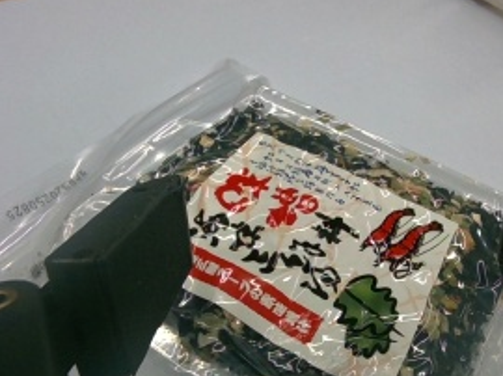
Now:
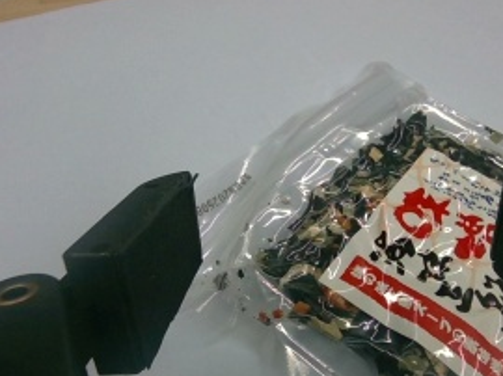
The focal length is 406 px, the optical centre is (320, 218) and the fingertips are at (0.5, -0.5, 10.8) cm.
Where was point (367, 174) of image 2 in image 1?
[195, 159]
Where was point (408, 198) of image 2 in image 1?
[231, 178]
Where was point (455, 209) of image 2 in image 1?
[274, 184]
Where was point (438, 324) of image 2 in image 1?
[239, 286]
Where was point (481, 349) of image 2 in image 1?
[278, 303]
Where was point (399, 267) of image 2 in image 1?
[213, 240]
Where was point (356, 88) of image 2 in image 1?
[199, 84]
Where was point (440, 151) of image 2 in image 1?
[269, 134]
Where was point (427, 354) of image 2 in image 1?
[225, 313]
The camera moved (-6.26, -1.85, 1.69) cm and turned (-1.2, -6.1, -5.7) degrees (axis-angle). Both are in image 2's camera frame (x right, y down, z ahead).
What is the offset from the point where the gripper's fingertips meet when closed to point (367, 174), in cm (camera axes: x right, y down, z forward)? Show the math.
Same point in image 1: (195, 159)
Lens distortion: small
Corrected for the turn = (195, 159) rotated by (1.2, 6.1, 5.7) degrees = (247, 142)
Shift in x = 247 - 367 = -120 px
Pixels from centre = 247 - 320 = -73 px
Depth = (focal length * move right - pixels from centre * move ahead) / shift = (406 * (-6.26) - (-73) * 1.69) / (-120) = (-2541.56 - (-123.37)) / (-120) = -2418.19 / (-120) = 20.2 cm
Right of the camera = (x - centre x) * depth / focal length = (367 - 320) * 20.2 / 406 = 2.3 cm
Down from the camera = (y - centre y) * depth / focal length = (174 - 218) * 20.2 / 406 = -2.2 cm
Offset = (right, down, depth) - fingertips = (2.3, -2.2, 20.2) - (0.5, -0.5, 10.8) = (1.8, -1.7, 9.4) cm
Would closing now pinch that exact spot? no
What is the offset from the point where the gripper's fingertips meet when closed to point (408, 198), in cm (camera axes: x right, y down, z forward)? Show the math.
Same point in image 1: (231, 178)
Lens distortion: small
Corrected for the turn = (231, 178) rotated by (1.2, 6.1, 5.7) degrees = (280, 164)
Shift in x = 280 - 408 = -128 px
Pixels from centre = 280 - 320 = -40 px
Depth = (focal length * move right - pixels from centre * move ahead) / shift = (406 * (-6.26) - (-40) * 1.69) / (-128) = (-2541.56 - (-67.6)) / (-128) = -2473.96 / (-128) = 19.3 cm
Right of the camera = (x - centre x) * depth / focal length = (408 - 320) * 19.3 / 406 = 4.2 cm
Down from the camera = (y - centre y) * depth / focal length = (198 - 218) * 19.3 / 406 = -1.0 cm
Offset = (right, down, depth) - fingertips = (4.2, -1.0, 19.3) - (0.5, -0.5, 10.8) = (3.7, -0.5, 8.5) cm
Would closing now pinch that exact spot? no
